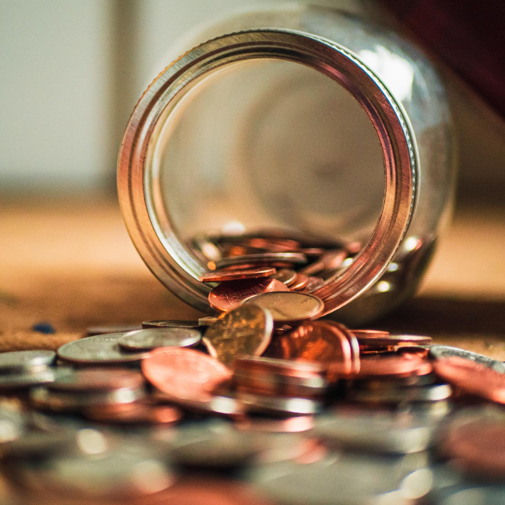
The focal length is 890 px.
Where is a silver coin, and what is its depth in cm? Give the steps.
Pixel: (373, 433)
Edge pixels: (314, 428), (431, 439)
Size in the image = √((431 − 314)² + (439 − 428)²) = 118 px
Physical size ≈ 2.3 cm
Depth = focal length × physical size ÷ size in the image = 890 × 2.3 ÷ 118 = 17.3 cm
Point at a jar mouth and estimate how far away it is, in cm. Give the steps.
Pixel: (229, 53)
Edge pixels: (118, 175), (412, 142)
Size in the image = √((412 − 118)² + (175 − 142)²) = 296 px
Physical size ≈ 7.5 cm
Depth = focal length × physical size ÷ size in the image = 890 × 7.5 ÷ 296 = 22.6 cm
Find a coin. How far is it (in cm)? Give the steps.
Pixel: (135, 413)
Edge pixels: (82, 412), (181, 414)
Size in the image = √((181 − 82)² + (414 − 412)²) = 99 px
Physical size ≈ 2.0 cm
Depth = focal length × physical size ÷ size in the image = 890 × 2.0 ÷ 99 = 18.0 cm
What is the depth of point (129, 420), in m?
0.178
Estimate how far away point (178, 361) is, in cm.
19.6
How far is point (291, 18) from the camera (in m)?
0.279
